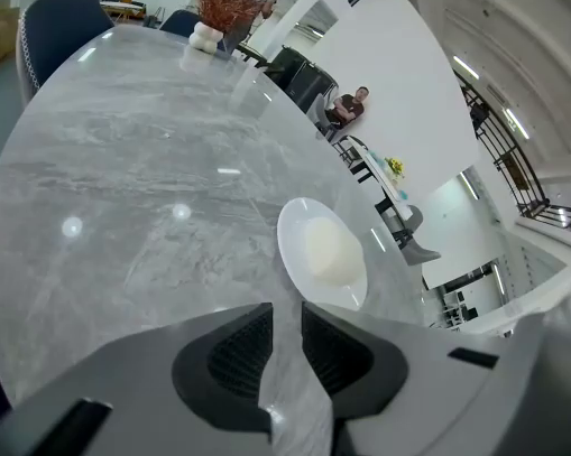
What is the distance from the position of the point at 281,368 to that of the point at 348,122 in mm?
3020

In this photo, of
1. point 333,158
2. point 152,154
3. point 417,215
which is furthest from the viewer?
point 417,215

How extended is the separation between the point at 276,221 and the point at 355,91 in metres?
3.503

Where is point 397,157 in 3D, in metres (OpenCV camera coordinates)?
(1.840, -1.145, 2.336)

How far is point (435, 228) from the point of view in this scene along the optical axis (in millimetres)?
3380

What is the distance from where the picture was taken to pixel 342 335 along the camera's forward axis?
0.070m

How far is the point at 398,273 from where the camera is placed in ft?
1.162

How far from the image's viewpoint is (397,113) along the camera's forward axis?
2106 millimetres

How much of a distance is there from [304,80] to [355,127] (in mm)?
1204

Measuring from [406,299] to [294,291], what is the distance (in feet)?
1.062

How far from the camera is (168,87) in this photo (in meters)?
0.175

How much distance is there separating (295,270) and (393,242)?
0.411 metres

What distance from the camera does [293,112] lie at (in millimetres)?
487

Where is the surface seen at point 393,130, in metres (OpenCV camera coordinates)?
(1.762, -1.582, 2.235)

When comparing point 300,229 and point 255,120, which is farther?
point 255,120

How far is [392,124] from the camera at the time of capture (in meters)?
2.214

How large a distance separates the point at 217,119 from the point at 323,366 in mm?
296

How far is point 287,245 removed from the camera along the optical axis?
0.562ft

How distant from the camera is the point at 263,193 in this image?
0.636 ft

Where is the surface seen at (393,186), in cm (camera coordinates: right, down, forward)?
(75.7, -28.7, 105.0)

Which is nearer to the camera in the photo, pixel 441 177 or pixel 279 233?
pixel 279 233

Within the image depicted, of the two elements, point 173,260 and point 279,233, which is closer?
point 173,260

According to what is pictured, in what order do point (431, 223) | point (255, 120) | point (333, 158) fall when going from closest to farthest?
point (255, 120)
point (333, 158)
point (431, 223)
